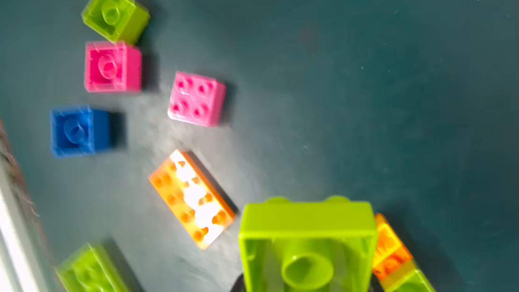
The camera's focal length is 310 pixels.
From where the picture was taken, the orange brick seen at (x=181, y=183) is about 9.4 inches away.
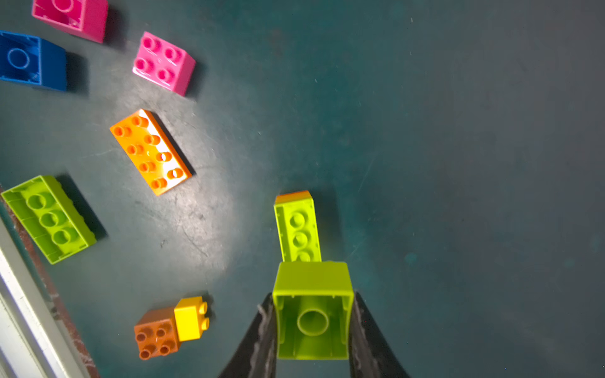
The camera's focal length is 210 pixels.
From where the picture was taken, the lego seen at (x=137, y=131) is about 7.2 inches away.
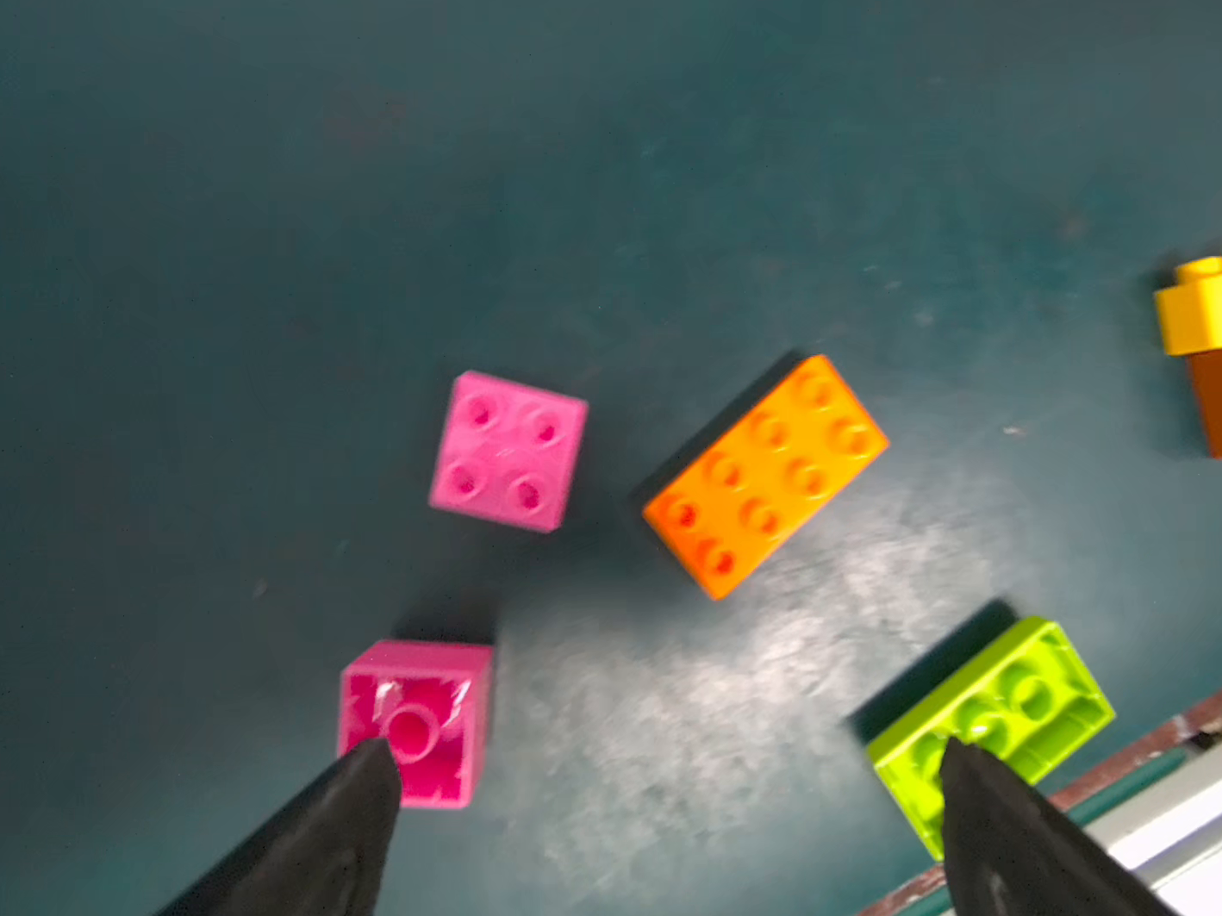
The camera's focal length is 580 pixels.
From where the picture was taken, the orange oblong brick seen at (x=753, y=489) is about 6.2 inches away.
